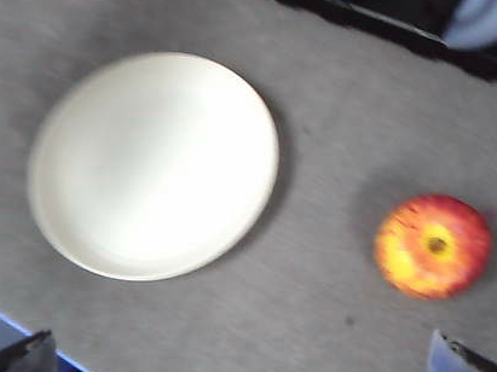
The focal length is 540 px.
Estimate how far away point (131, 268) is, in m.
0.426
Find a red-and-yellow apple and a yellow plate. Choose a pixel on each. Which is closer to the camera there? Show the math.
Red-and-yellow apple: pixel (433, 246), depth ≈ 35.1 cm
Yellow plate: pixel (155, 164), depth ≈ 46.2 cm
Comparison: 35.1 < 46.2
Answer: red-and-yellow apple
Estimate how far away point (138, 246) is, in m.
0.440
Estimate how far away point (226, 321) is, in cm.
41.4
